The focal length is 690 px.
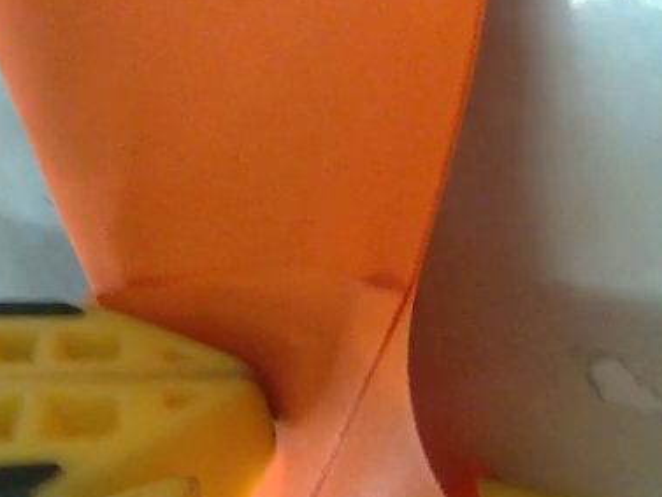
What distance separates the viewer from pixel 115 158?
0.12 m

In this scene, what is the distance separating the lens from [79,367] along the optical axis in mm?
106

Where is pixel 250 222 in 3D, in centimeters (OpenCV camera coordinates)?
(-1.2, -0.4, 10.4)

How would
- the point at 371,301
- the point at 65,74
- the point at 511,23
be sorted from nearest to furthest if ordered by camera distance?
the point at 511,23 → the point at 371,301 → the point at 65,74

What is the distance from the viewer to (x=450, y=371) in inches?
3.58

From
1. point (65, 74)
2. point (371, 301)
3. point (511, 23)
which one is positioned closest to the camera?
point (511, 23)

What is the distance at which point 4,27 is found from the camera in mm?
117

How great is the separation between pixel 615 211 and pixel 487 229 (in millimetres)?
15

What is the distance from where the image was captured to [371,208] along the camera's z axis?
89 mm

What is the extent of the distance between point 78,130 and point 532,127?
0.08 m

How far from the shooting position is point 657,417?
0.07 m

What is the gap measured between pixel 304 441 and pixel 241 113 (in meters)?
0.05

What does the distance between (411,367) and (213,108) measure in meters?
0.05

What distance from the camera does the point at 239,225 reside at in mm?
105

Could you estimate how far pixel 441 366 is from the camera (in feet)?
0.30

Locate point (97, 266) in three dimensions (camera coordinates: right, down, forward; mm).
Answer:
(-43, 3, 127)

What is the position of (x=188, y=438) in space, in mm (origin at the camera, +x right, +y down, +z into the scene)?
(-20, 27, 97)

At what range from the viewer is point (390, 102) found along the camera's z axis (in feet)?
0.27

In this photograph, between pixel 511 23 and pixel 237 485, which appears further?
pixel 237 485

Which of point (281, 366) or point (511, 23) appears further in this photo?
point (281, 366)

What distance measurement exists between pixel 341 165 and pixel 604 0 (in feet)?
0.12

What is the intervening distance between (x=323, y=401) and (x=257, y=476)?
0.02 m
